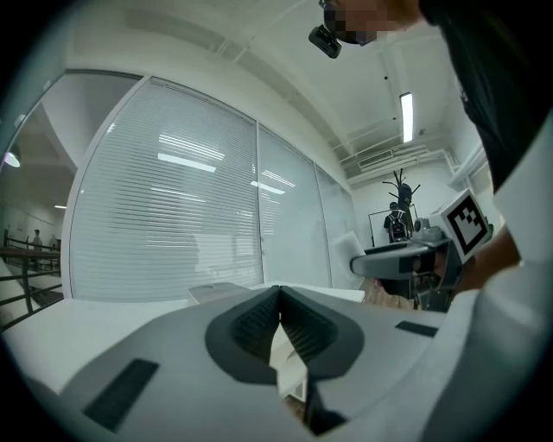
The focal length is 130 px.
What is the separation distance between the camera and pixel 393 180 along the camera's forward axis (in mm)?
2527

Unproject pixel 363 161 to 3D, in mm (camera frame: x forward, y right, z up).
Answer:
(2608, 2069, 1436)

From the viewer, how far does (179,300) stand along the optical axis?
0.491 m

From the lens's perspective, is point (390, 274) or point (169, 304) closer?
point (390, 274)

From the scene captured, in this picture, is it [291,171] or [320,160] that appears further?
[320,160]

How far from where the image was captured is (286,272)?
40.04 inches

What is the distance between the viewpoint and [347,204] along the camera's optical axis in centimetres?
273.6

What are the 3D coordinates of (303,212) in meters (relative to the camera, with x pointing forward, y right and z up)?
(1.361, 0.289, 0.088)

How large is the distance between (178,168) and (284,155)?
1078mm

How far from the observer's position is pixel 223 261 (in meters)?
0.713

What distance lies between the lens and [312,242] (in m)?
1.367

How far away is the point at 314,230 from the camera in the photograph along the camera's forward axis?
143.7 centimetres

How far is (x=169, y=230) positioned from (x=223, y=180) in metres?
0.448

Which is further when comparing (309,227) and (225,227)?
(309,227)

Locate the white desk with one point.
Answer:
(104, 312)

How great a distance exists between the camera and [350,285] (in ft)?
6.525

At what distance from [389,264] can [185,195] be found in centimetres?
83.7

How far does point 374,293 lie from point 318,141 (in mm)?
3079
